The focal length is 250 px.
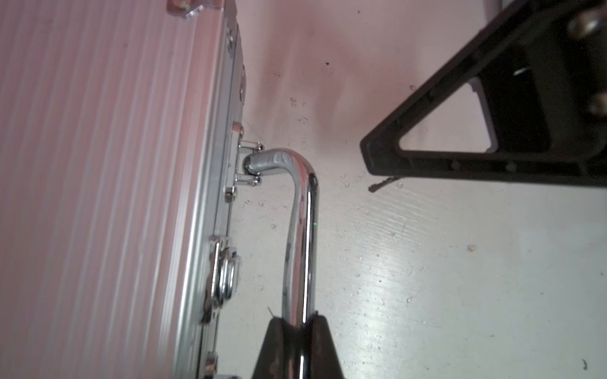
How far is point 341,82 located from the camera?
19.4 cm

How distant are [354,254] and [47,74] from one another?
0.169 meters

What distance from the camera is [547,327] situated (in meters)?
0.201

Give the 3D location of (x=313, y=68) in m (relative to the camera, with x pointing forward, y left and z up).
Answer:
(0.190, -0.007, 0.085)

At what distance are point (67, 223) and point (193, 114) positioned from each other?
4.7 cm

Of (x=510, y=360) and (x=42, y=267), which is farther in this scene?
(x=510, y=360)

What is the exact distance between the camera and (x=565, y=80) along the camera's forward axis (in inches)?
3.51

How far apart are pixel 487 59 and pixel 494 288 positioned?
169 mm

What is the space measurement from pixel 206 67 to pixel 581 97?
0.122 metres

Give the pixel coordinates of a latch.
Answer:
[225,278]

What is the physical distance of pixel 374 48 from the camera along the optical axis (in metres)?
0.208

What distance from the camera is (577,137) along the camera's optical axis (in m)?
0.088

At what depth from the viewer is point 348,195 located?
0.178 m

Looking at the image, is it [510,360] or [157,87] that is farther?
[510,360]

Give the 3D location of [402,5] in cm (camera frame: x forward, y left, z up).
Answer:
(22.4, -8.4, 14.8)

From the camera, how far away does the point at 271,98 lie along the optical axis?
17.7 centimetres

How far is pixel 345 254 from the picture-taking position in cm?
17.0

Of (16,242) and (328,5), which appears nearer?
(16,242)
